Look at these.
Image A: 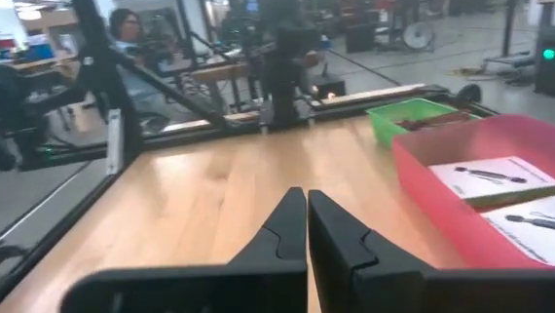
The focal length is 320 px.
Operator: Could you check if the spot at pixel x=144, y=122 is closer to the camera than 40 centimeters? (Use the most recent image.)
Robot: Nope
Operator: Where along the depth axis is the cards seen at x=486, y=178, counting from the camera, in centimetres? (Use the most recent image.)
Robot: Looks like 38.3 centimeters.
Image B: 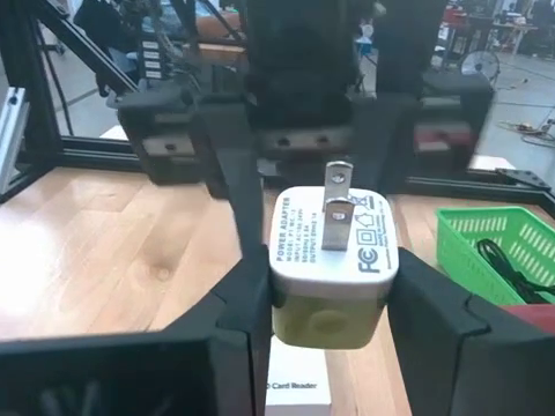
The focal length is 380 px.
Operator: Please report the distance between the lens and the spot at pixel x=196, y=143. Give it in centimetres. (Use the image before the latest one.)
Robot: 73.4 centimeters.
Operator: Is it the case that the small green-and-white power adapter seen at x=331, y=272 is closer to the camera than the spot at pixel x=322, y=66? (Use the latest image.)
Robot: Yep
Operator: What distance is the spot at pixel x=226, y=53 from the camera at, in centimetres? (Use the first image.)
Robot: Approximately 212.6 centimeters.
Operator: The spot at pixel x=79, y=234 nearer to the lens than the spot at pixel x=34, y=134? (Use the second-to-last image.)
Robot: Yep
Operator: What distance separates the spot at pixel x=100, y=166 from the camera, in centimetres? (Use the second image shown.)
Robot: Roughly 54.8 centimeters from the viewpoint.
